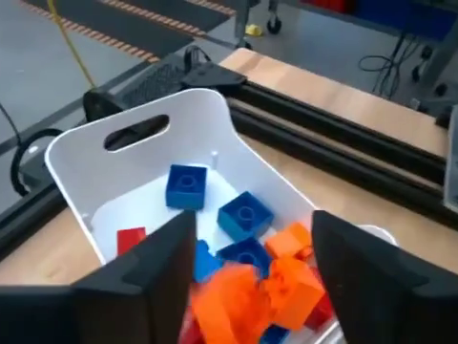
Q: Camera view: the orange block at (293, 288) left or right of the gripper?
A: right
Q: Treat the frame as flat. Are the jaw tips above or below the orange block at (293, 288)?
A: above
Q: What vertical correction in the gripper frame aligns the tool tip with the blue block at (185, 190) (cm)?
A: down 4.8 centimeters
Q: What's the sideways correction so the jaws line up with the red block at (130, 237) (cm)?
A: left 8.1 centimeters
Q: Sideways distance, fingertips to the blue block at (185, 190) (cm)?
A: left 4.4 centimeters
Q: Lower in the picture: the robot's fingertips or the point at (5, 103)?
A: the robot's fingertips
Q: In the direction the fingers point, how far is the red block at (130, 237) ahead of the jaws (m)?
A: 0.103 meters
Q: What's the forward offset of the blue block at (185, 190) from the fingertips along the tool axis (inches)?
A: 5.8 inches
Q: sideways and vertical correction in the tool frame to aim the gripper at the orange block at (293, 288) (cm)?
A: right 2.9 centimeters and down 6.5 centimeters
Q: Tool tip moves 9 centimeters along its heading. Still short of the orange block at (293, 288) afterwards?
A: no
